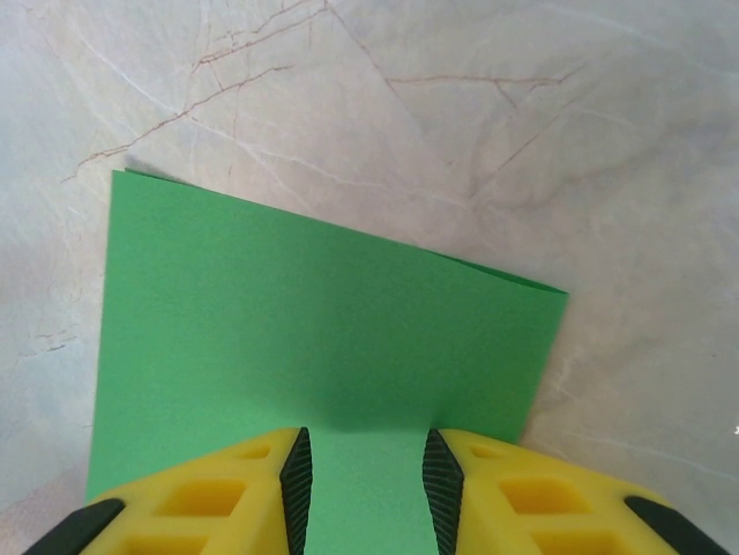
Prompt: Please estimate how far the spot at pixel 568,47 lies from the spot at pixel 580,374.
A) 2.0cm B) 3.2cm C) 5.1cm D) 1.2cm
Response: C

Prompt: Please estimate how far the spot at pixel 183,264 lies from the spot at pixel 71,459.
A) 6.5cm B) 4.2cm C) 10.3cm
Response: C

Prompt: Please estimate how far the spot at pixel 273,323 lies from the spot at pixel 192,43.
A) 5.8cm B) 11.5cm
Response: A

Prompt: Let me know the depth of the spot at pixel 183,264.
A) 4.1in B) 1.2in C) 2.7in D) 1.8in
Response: A

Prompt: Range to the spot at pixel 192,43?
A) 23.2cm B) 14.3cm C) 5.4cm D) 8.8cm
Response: D

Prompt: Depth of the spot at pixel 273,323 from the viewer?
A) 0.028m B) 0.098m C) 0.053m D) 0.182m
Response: B

